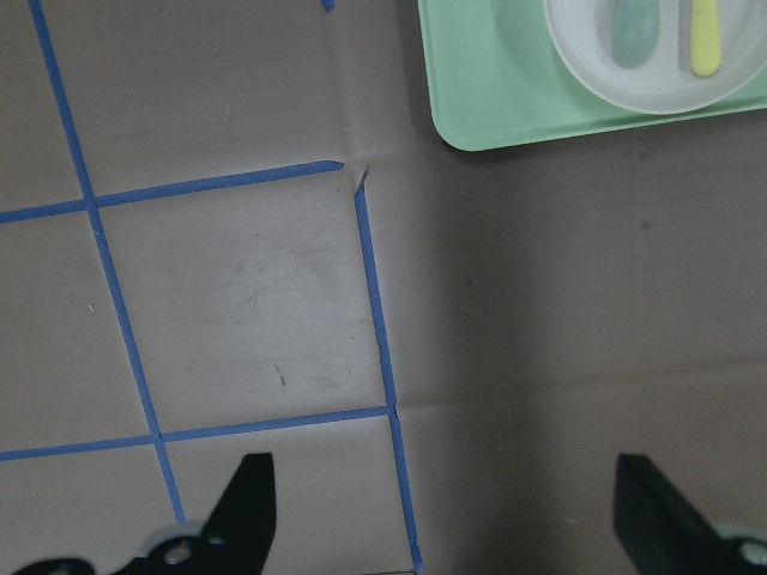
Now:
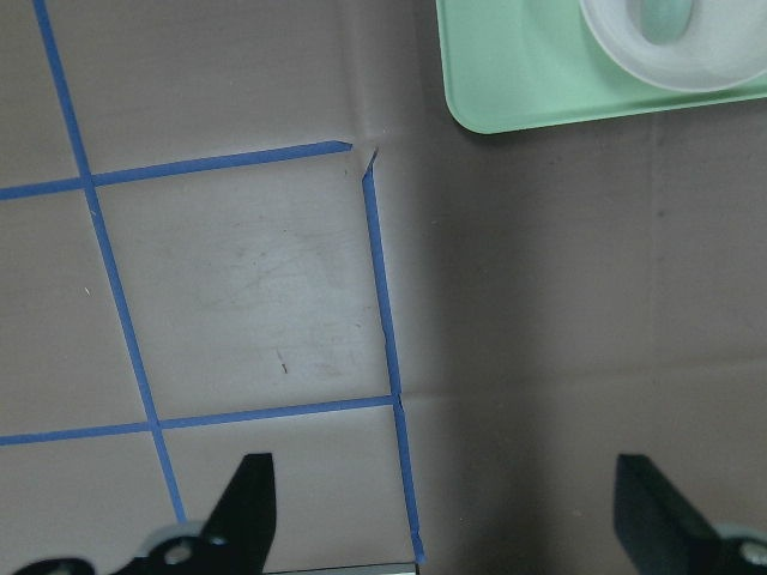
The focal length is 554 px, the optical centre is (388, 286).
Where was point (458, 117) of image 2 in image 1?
[445, 136]
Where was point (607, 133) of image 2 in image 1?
[589, 148]
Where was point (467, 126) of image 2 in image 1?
[454, 144]
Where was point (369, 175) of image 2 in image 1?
[361, 192]
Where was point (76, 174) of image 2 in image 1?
[79, 196]
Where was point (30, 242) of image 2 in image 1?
[36, 262]
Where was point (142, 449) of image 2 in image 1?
[144, 462]
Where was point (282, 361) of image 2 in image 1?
[280, 373]
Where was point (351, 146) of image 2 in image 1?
[343, 165]
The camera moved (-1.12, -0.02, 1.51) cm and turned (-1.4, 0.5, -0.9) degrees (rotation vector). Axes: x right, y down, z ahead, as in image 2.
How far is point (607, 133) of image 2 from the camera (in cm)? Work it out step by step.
In image 1: (589, 148)
Lens distortion: small
Corrected for the turn = (589, 148) rotated by (1.4, -0.5, 0.9) degrees = (587, 137)
Parallax in x = 587 - 607 = -20 px
Pixels from centre = 587 - 388 = 199 px
Depth = (focal length * move right - pixels from centre * move ahead) / parallax = (554 * (-1.12) - 199 * 1.51) / (-20) = (-620.48 - 300.49) / (-20) = -920.97 / (-20) = 46.0 cm
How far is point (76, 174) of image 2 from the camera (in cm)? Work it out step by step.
In image 1: (79, 196)
Lens distortion: small
Corrected for the turn = (79, 196) rotated by (1.4, -0.5, 0.9) degrees = (73, 177)
Parallax in x = 73 - 76 = -3 px, too small to triangulate
Depth: about 47.6 cm
